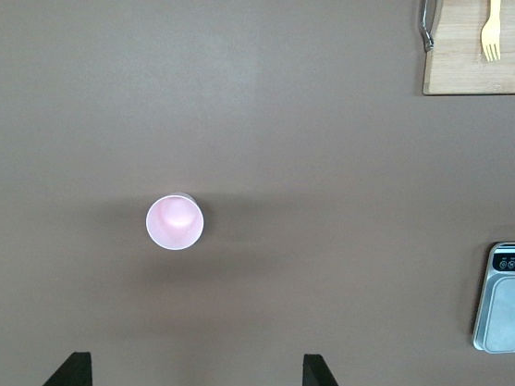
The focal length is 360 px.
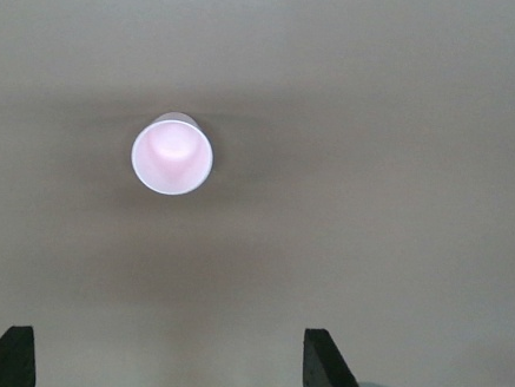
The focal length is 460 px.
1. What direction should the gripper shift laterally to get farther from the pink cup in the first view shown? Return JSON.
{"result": "right"}
